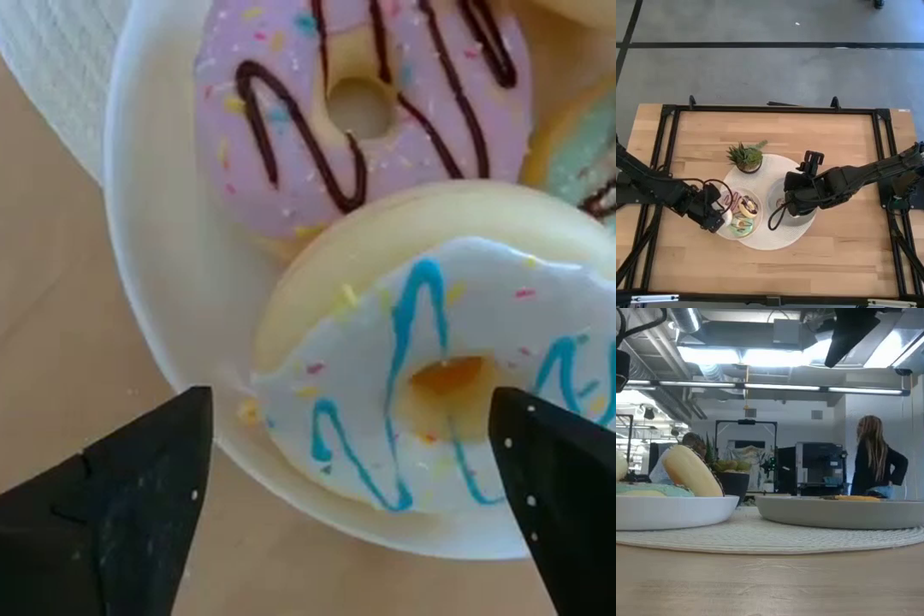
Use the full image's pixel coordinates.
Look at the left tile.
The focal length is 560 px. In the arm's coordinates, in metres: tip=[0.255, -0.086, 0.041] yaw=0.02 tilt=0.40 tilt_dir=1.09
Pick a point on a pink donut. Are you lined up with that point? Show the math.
Pink donut: pixel (357, 103)
Spot straight below the gripper: (334, 411)
Gap right in the picture ≈ 0.013 m
Gap up in the picture ≈ 0.072 m
Picture right, in the arm's axes = (cos(yaw), sin(yaw)) = (cos(0.02), sin(0.02)) = (1.000, 0.020)
Picture up, in the arm's axes = (-sin(yaw), cos(yaw)) = (-0.020, 1.000)
Move = gap right × picture right + gap up × picture up = 0.013 × (1.000, 0.020) + 0.072 × (-0.020, 1.000) = (0.012, 0.072) m
Target = tip + move = (0.255, -0.086) + (0.012, 0.072) = (0.267, -0.014) m
Distance to move = √(0.012² + 0.072²) = 0.073 m
Lined up (within 0.02 m)? 0.073 ≥ 0.02, so no
